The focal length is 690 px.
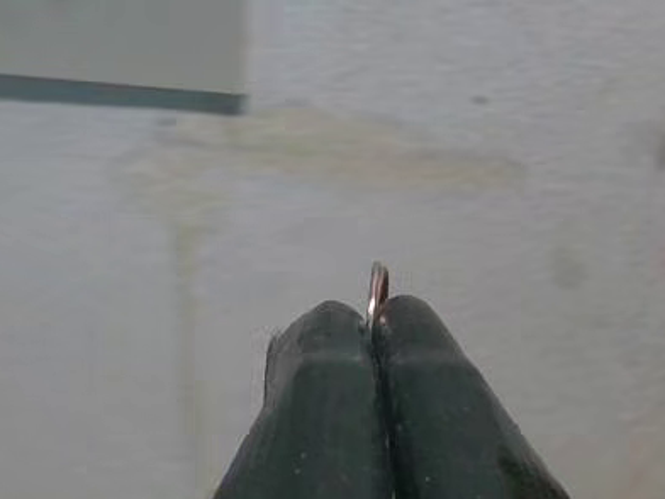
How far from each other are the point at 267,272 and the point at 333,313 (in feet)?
0.832

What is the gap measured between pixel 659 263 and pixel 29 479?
38.3cm

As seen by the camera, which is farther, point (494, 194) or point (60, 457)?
point (60, 457)

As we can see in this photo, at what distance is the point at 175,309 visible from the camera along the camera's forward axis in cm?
35.9

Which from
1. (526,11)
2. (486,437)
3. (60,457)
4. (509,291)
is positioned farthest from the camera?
(60,457)

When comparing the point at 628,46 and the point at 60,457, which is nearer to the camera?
the point at 628,46

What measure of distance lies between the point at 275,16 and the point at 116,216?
127 mm

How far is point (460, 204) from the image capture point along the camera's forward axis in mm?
318

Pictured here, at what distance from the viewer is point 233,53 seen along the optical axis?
0.991ft

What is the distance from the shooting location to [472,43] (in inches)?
11.45

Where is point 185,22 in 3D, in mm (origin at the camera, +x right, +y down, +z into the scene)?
(-63, -97, 299)

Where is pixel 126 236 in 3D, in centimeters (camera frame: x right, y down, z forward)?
(-10.5, -0.6, 34.6)

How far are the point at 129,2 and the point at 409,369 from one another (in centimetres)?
27.0

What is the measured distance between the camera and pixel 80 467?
41.4 cm

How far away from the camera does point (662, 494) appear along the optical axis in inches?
14.37

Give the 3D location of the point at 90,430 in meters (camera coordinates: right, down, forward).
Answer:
(-0.145, 0.108, 0.401)

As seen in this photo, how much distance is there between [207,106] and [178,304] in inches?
4.19

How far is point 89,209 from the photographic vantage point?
34.3 cm

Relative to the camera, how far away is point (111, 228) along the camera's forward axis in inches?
13.62

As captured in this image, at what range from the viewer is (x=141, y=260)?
0.351 meters

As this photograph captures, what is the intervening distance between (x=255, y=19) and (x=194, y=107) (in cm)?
4.8

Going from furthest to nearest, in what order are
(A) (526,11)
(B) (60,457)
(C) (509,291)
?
(B) (60,457) > (C) (509,291) > (A) (526,11)
